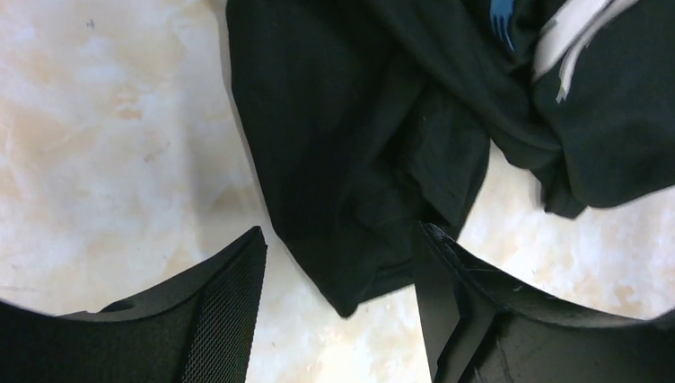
The difference in camera distance, point <486, 146> minus point <328, 169>, is 3.5 cm.
The estimated depth of point <171, 105> from the camera is 13.8 cm.
Looking at point <28, 3> and point <453, 227>, what sits nearer the lens is point <28, 3>.
Between point <650, 215> and point <155, 267>, the one that comes first in depth is point <155, 267>.
